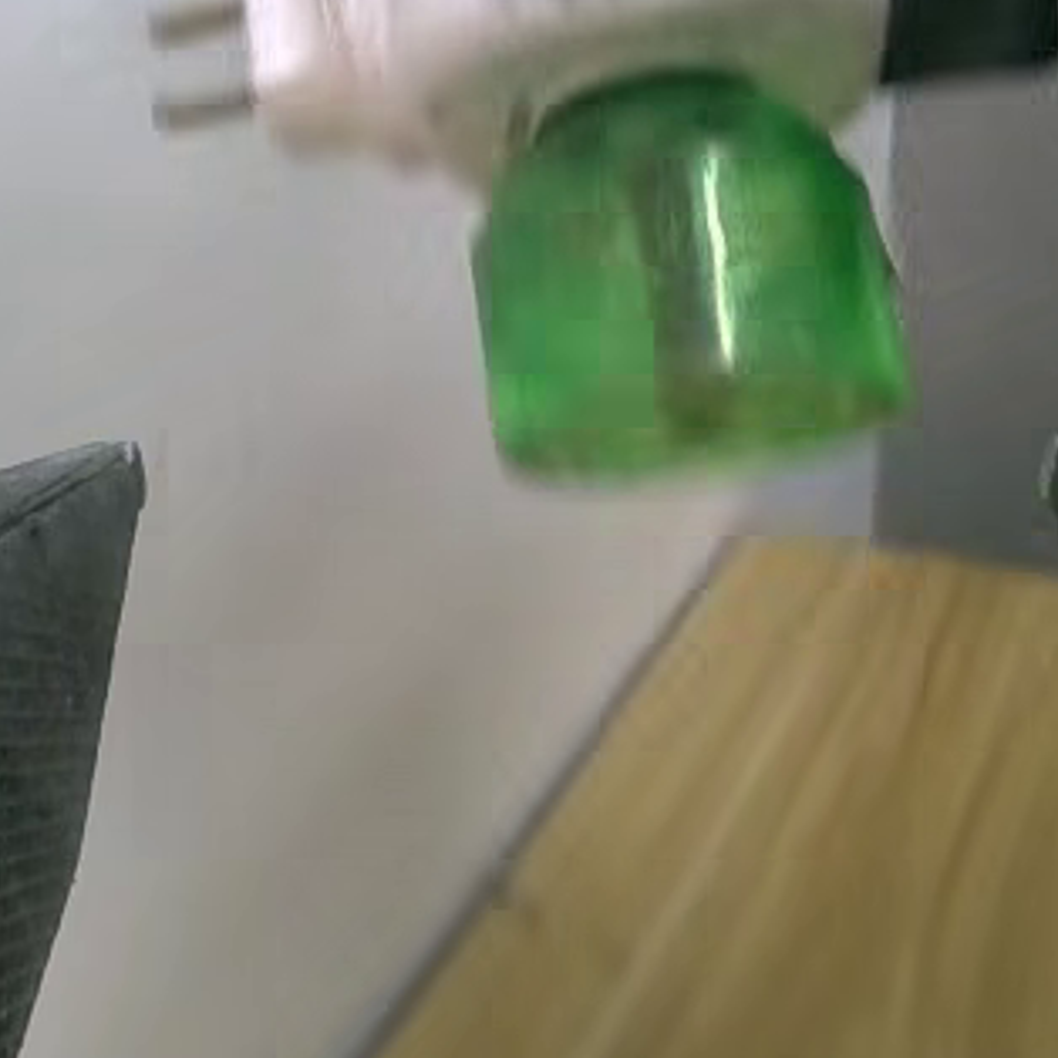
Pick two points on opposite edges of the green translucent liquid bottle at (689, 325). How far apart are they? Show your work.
Real size ≈ 3.2 cm
Edge pixels: (657, 80), (708, 464)
Size in the image = sqrt((708 - 657)^2 + (464 - 80)^2) = 387 px
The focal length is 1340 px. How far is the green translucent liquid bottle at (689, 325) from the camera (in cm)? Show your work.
Depth = focal length * real size / size in the image = 1340 * 3.2 / 387 = 11.1 cm
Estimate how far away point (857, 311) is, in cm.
10.8
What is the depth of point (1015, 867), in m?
0.354
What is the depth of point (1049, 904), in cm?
34.3
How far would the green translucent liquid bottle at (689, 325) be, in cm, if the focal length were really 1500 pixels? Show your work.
Depth = focal length * real size / size in the image = 1500 * 3.2 / 387 = 12.4 cm
